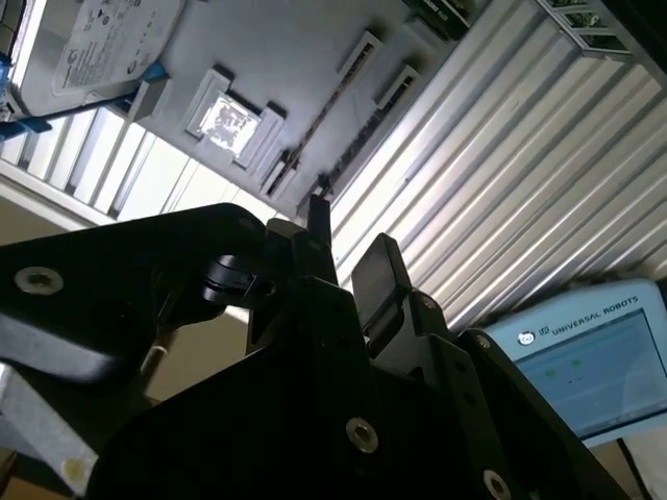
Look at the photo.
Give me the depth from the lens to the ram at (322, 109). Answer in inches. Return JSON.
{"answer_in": 12.6}
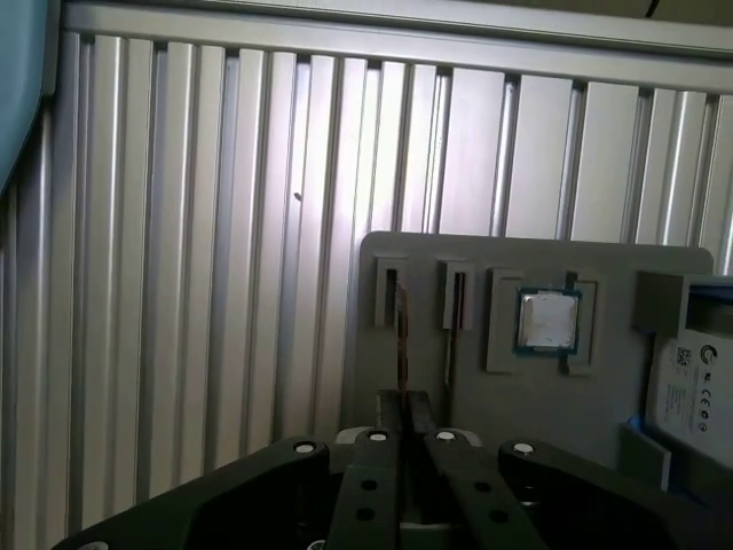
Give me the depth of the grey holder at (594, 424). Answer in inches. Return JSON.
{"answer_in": 10.5}
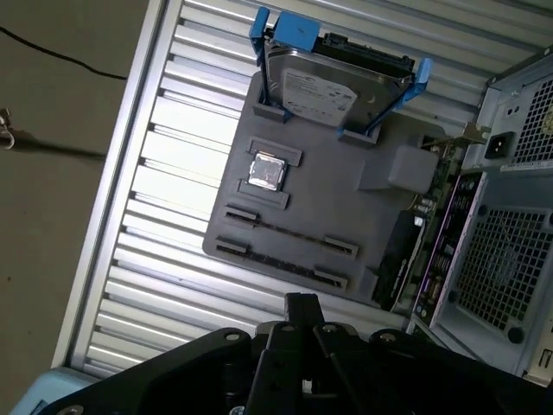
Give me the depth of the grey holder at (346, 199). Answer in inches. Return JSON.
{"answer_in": 14.5}
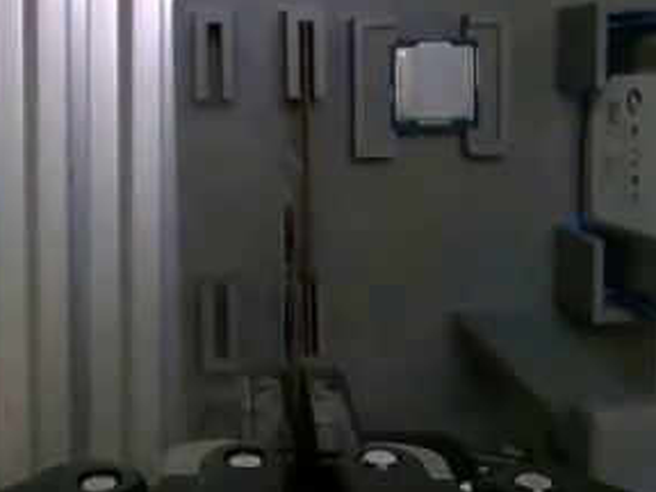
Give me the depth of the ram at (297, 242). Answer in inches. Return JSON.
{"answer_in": 14.9}
